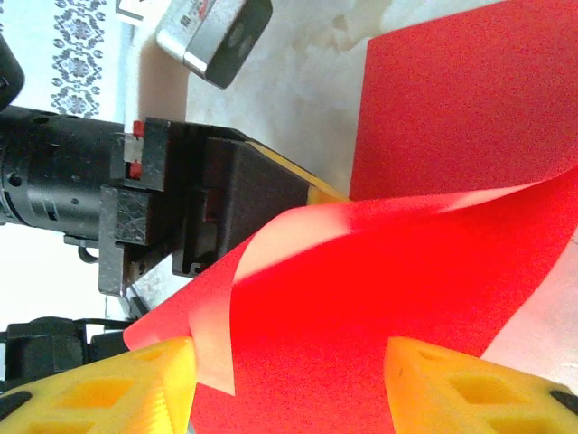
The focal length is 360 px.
Input: Need the closer of the point at (127, 354) and the point at (393, 110) to the camera.
Output: point at (127, 354)
Input: So how far away from us is the point at (212, 53) in this picture in metres?
Output: 0.134
Input: Check if the point at (159, 152) is closer to camera than the point at (382, 58). (Y/N)
Output: Y
Input: How far into the scene is the point at (554, 181), counting from the camera in metres?
Output: 0.107
Input: What's the camera depth reading for the point at (494, 309) in metres?
Output: 0.121
